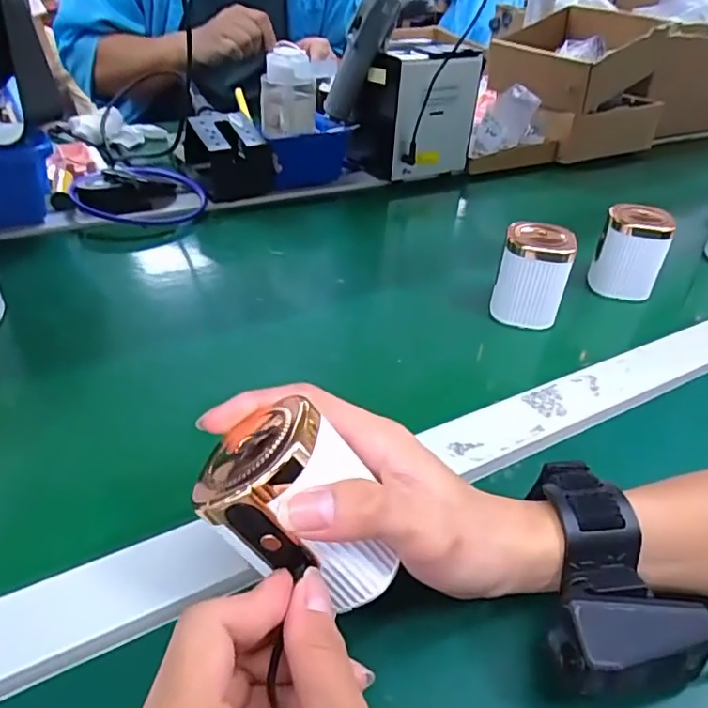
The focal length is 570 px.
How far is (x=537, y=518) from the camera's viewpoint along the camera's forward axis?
255 mm

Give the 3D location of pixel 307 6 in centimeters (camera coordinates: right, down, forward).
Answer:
(-8.3, -62.4, 102.9)

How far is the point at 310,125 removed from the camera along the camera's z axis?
669 millimetres

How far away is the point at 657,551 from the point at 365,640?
0.138 m

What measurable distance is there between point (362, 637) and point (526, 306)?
0.298 m

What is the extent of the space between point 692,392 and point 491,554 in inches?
10.69

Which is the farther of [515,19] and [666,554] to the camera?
[515,19]

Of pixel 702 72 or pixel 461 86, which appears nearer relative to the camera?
pixel 461 86

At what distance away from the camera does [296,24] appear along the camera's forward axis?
1.056 metres

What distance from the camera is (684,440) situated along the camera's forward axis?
38.5 centimetres

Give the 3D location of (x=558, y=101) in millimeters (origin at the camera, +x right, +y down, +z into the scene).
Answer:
(288, -355, 809)

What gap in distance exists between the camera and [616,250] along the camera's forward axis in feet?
1.668

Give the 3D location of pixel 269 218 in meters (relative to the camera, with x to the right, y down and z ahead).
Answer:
(-0.093, -0.150, 0.636)

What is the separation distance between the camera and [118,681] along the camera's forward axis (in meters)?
0.236

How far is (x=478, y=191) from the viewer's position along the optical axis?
29.94 inches

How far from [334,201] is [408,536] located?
537 millimetres

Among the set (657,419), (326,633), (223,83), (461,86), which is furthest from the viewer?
(223,83)

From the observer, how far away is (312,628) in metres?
0.186

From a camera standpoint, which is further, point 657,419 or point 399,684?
point 657,419

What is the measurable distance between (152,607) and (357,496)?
0.125 metres

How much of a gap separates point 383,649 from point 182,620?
0.407 ft

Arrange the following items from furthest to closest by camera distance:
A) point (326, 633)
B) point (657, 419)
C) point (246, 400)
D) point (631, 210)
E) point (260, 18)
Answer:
point (260, 18)
point (631, 210)
point (657, 419)
point (246, 400)
point (326, 633)

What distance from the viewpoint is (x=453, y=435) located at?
0.358 m
